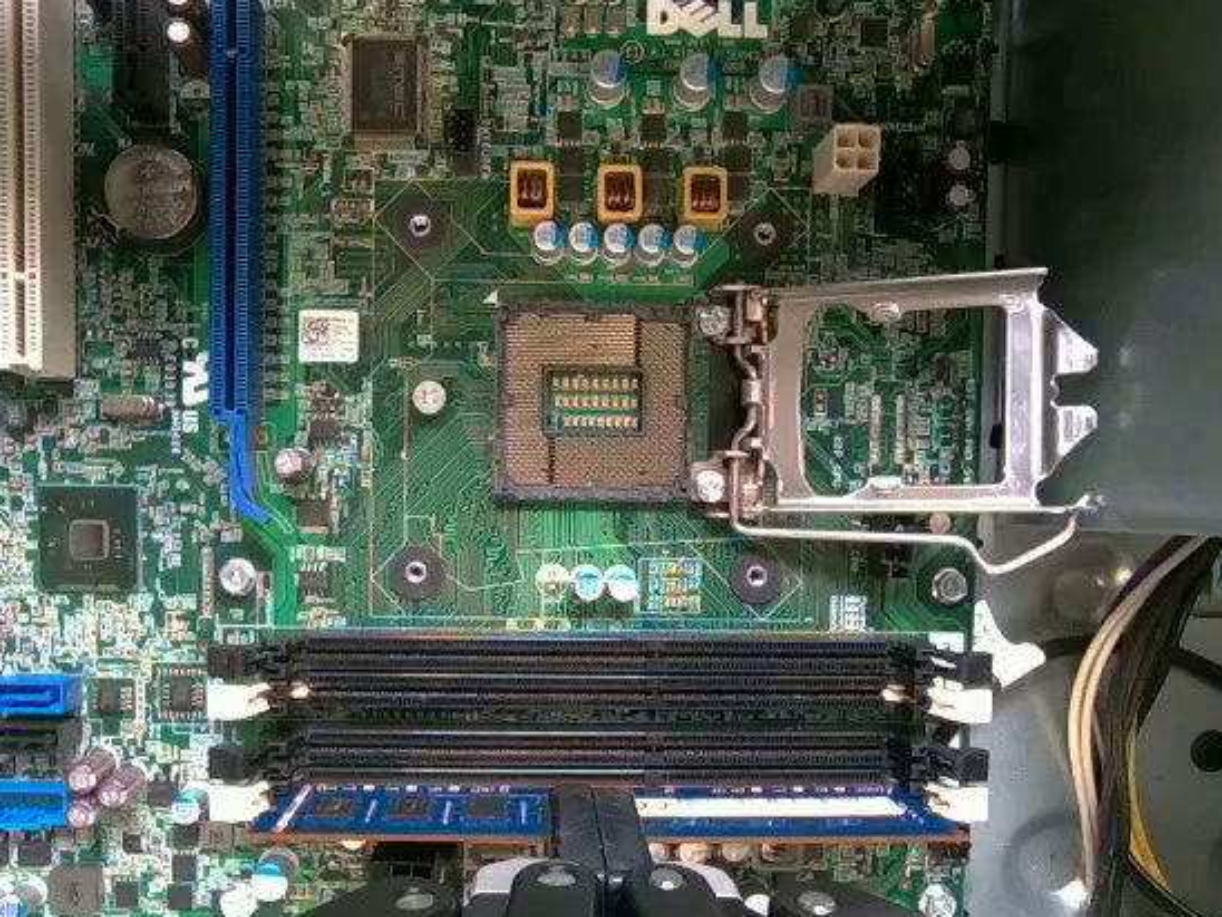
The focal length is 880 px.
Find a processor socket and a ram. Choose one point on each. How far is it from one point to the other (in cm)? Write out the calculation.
Processor socket: pixel (585, 400), depth: about 19.3 cm
Ram: pixel (420, 811), depth: about 17.7 cm
Offset across the image: about 9.2 cm
Depth offset = 19.3 - 17.7 = 1.6 cm
Distance = sqrt(offset across the image^2 + depth offset^2) = sqrt(9.2^2 + 1.6^2) = 9.3 cm
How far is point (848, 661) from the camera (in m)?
0.193
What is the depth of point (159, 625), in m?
0.195
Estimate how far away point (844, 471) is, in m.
0.196
